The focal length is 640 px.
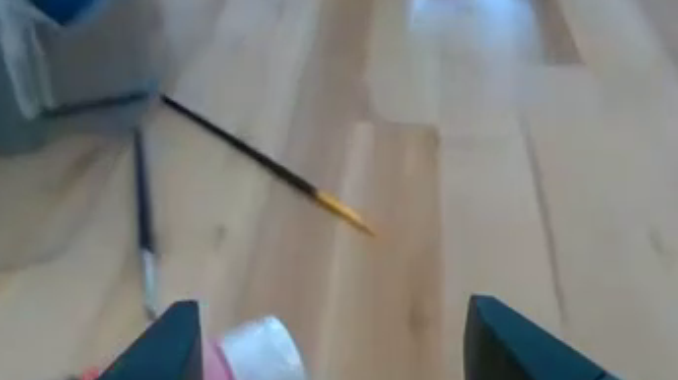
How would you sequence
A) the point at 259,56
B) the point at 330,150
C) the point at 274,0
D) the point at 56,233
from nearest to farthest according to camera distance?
the point at 56,233, the point at 330,150, the point at 259,56, the point at 274,0

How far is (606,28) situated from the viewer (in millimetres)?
451

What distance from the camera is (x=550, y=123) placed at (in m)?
0.355

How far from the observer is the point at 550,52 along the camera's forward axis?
1.381ft

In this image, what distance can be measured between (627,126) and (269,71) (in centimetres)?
20.0

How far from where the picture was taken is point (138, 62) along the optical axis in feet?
1.158

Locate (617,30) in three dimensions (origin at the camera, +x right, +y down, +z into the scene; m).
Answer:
(0.180, -0.104, 0.448)

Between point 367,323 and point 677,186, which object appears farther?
point 677,186

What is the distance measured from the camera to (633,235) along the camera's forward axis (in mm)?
286

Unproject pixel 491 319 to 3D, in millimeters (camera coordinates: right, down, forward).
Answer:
(21, 19, 93)

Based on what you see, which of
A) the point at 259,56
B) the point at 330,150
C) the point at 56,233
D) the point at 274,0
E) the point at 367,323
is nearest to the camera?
the point at 367,323

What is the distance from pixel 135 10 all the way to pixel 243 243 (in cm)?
15.5

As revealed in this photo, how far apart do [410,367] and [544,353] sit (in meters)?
0.148

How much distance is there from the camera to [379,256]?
0.268 meters

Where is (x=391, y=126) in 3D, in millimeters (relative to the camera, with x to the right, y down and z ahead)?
(26, -33, 348)

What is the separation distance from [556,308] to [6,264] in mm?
223

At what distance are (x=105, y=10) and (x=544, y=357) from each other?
0.292m

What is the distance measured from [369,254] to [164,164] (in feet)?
0.385

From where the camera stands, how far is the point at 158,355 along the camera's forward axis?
0.081 metres

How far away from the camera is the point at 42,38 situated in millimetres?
296

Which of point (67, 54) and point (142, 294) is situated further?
point (67, 54)

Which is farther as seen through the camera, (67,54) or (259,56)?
(259,56)

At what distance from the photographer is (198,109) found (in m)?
0.358
